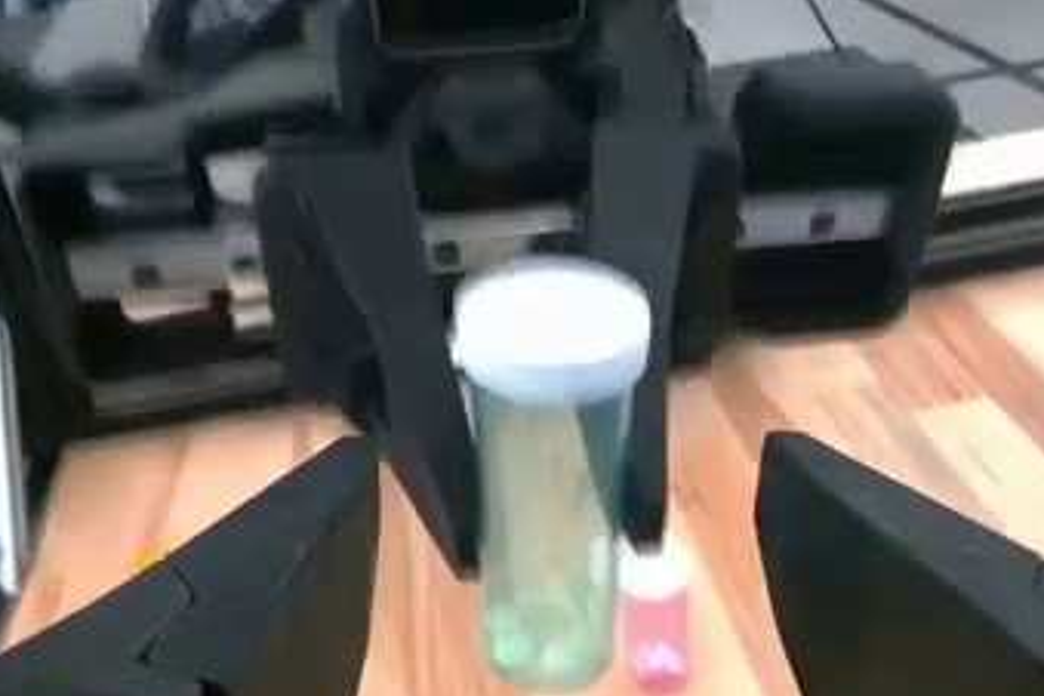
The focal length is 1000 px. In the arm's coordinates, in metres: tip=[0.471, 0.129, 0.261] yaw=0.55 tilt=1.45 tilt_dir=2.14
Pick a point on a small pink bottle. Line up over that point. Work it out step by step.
Small pink bottle: pixel (654, 626)
Going straight down, the gripper lands: below the picture
Gap right in the picture ≈ 0.017 m
Gap up in the picture ≈ 0.194 m
Picture right, in the arm's axes = (cos(yaw), sin(yaw)) = (cos(0.55), sin(0.55)) = (0.853, 0.523)
Picture up, in the arm's axes = (-sin(yaw), cos(yaw)) = (-0.523, 0.853)
Move = gap right * picture right + gap up * picture up = 0.017 * (0.853, 0.523) + 0.194 * (-0.523, 0.853) = (-0.087, 0.174) m
Goal = tip + move = (0.471, 0.129) + (-0.087, 0.174) = (0.384, 0.303) m
Distance to move = sqrt((-0.087)^2 + 0.174^2) = 0.195 m
Lined up before moving (within 0.02 m)? 0.195 >= 0.02, so no
